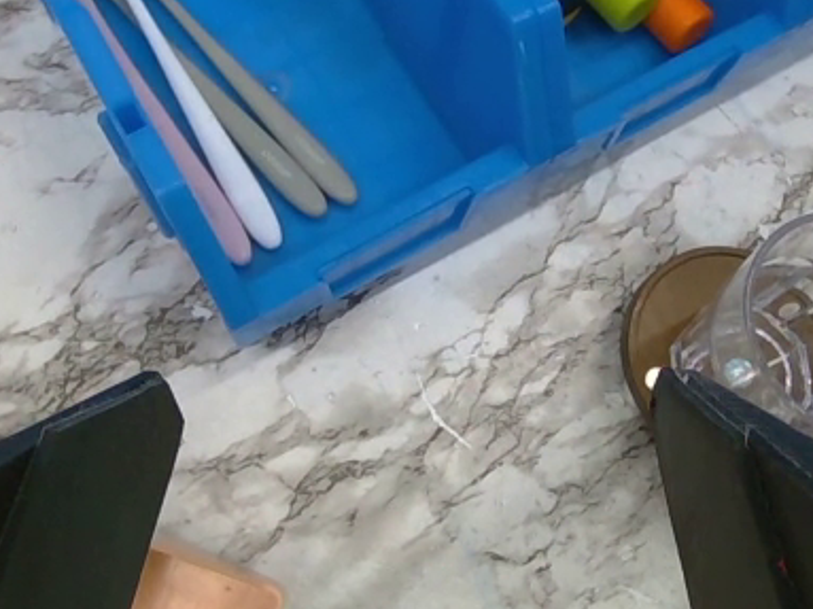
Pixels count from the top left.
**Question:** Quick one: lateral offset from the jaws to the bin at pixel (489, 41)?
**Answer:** Just about 2.3 centimeters to the right.

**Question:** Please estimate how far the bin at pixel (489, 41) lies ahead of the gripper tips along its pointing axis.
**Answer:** Roughly 20.0 centimeters ahead of the tips.

